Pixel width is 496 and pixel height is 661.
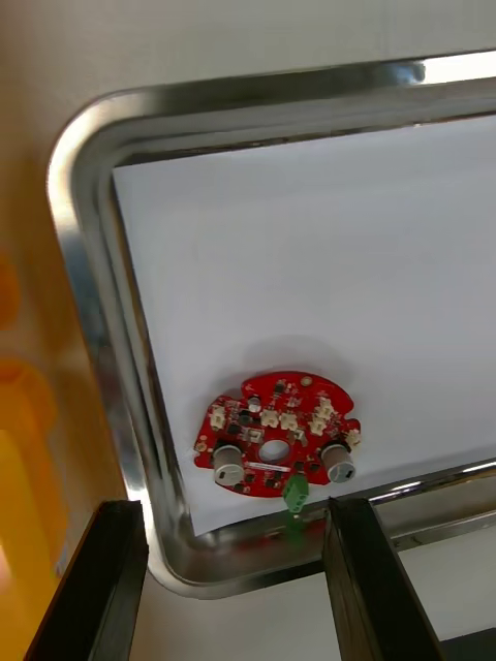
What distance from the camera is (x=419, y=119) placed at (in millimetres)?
202

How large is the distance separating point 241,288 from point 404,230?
0.306ft

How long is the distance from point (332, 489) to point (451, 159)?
0.665 ft

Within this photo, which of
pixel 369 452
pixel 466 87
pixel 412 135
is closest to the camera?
pixel 466 87

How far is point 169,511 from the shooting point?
22.4cm

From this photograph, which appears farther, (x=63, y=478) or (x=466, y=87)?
(x=63, y=478)

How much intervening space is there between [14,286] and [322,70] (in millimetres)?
168

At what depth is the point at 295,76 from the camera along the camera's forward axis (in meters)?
0.16

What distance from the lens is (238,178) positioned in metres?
0.20

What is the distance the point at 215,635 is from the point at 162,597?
53 millimetres

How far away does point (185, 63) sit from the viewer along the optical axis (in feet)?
0.60

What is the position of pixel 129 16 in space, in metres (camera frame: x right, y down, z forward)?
(-0.047, -0.132, 0.174)

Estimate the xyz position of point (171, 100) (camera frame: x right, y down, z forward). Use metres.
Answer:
(-0.026, -0.086, 0.157)

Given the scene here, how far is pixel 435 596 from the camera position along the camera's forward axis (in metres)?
0.30

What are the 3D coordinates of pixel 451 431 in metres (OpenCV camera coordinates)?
(0.136, 0.071, 0.258)

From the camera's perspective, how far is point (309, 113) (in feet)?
0.57

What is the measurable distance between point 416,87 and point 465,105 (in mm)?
50

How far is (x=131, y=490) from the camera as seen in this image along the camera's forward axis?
0.20m

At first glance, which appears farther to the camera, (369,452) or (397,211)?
(369,452)

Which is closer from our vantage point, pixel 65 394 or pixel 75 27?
pixel 75 27

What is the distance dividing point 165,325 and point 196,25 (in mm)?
139

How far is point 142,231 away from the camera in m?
0.20

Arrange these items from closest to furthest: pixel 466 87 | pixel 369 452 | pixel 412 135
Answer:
pixel 466 87 < pixel 412 135 < pixel 369 452
